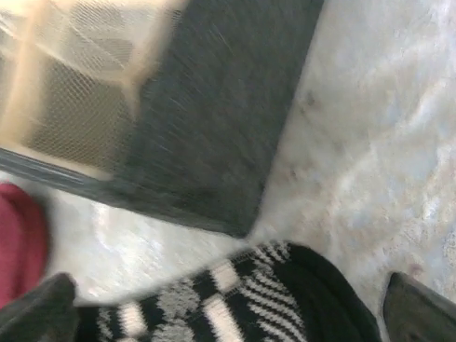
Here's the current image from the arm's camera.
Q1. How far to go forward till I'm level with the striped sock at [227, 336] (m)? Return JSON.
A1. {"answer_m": 0.037}

